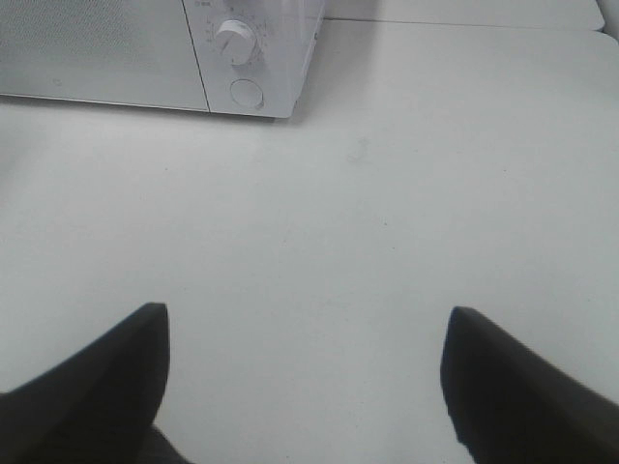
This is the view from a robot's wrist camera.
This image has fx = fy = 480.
The distance from the camera to point 207,327 is 39 centimetres.
Straight-line distance, point 211,282 to point 68,373: 34 centimetres.
The distance between the camera and point 150,159 comes out to 51 centimetres.
Point 380,56 lies at roughly 62 centimetres from the camera.
Of point 211,282 and point 486,152, the camera is farther from point 486,152.
